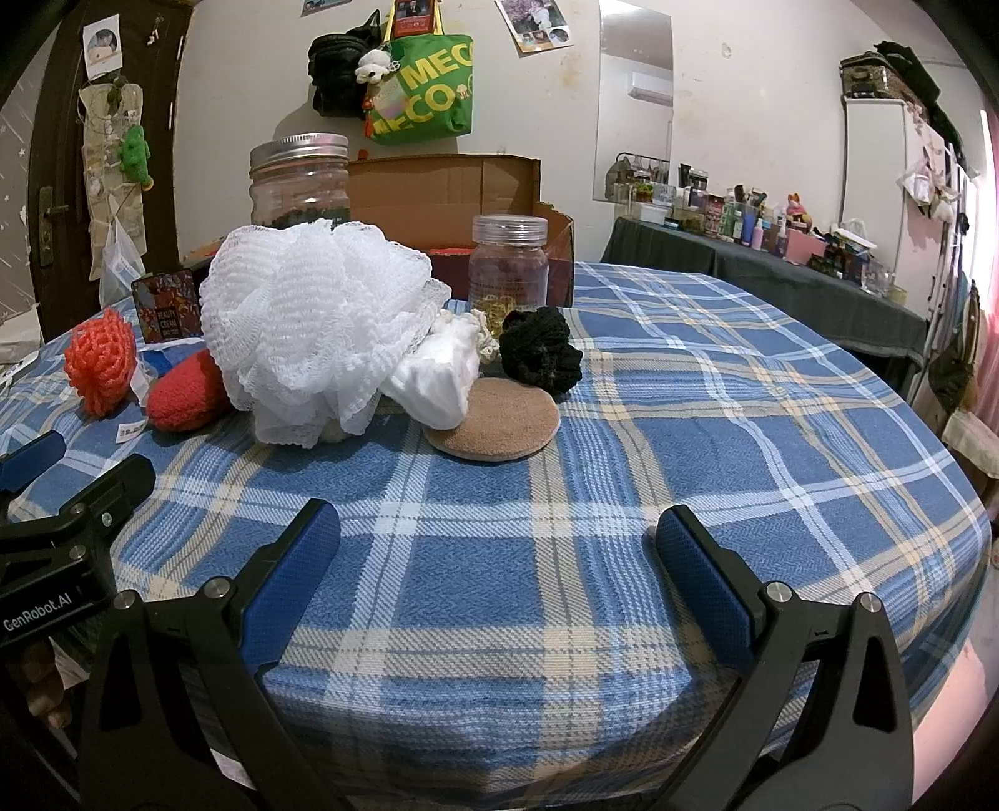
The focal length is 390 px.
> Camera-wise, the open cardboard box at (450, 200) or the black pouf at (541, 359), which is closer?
The black pouf, I think.
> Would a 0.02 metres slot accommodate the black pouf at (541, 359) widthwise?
No.
